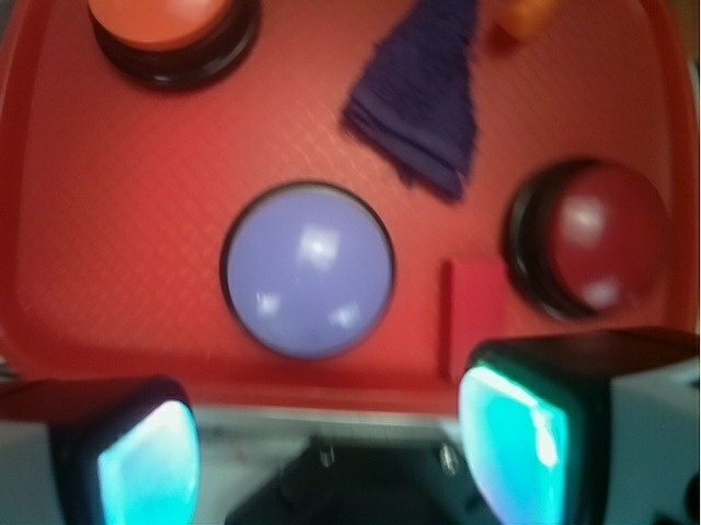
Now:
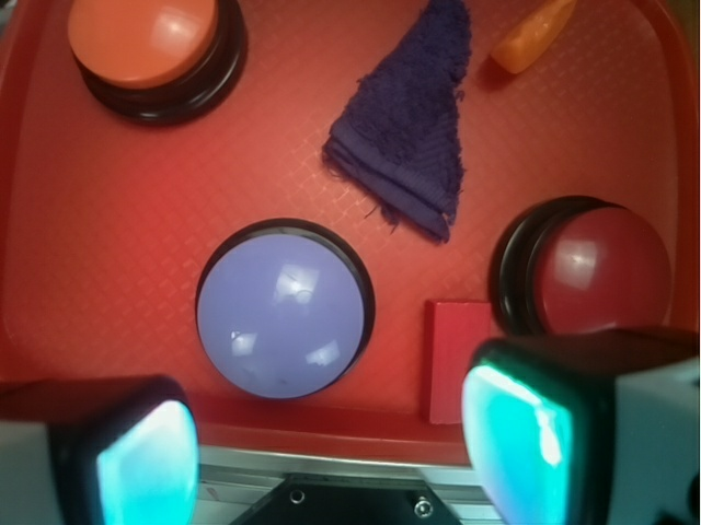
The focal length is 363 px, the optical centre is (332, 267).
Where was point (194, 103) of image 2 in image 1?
[212, 67]
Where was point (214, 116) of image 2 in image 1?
[230, 82]
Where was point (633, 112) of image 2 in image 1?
[629, 79]
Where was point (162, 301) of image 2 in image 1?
[183, 267]
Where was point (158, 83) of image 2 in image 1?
[179, 46]
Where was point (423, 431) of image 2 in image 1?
[444, 388]
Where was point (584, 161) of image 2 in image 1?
[586, 125]
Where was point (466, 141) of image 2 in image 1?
[476, 105]
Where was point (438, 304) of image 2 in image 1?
[455, 264]
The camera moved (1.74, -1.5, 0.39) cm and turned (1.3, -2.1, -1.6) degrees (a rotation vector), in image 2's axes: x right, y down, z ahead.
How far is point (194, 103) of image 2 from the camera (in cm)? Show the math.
Same point in image 1: (212, 67)
Lens distortion: too large to triangulate
Estimated depth ≈ 16.8 cm
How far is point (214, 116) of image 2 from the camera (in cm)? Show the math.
Same point in image 1: (230, 82)
Lens distortion: small
With the camera's turn undone = (230, 82) rotated by (-1.3, 2.1, 1.6) degrees = (250, 91)
Parallax in x = 250 − 214 = 36 px
Pixels from centre = 250 − 332 = -82 px
Depth = (focal length × move right − pixels from centre × move ahead) ÷ parallax = (363 × 1.74 − (-82) × 0.39) ÷ 36 = (631.62 − (-31.98)) ÷ 36 = 663.6 ÷ 36 = 18.4 cm
